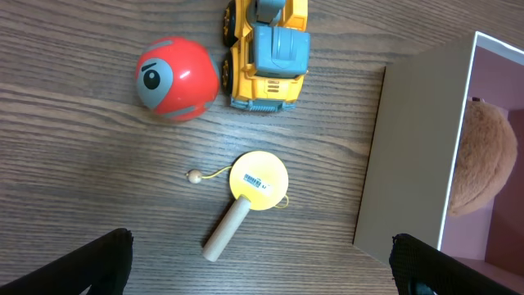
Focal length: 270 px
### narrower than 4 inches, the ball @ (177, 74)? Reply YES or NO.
YES

